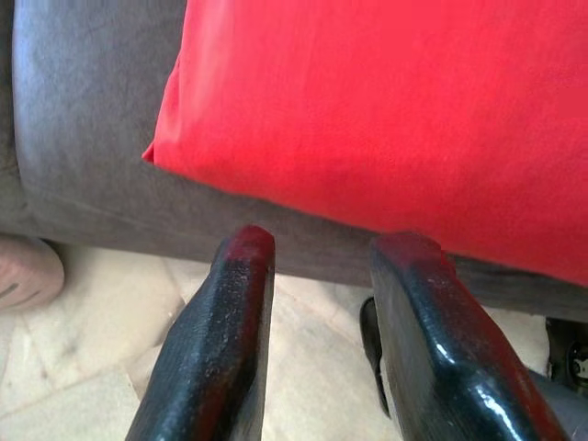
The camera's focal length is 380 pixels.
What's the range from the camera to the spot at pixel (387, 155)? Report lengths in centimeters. Estimated at 14.3cm.
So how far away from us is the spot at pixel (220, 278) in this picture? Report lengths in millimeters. Approximately 69mm.
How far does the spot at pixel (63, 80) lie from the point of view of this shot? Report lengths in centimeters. Depth: 24.8cm.
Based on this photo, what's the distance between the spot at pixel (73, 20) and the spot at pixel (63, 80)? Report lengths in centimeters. 3.9cm
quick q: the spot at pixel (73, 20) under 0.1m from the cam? no
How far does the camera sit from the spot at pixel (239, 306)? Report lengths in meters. Approximately 0.063m.
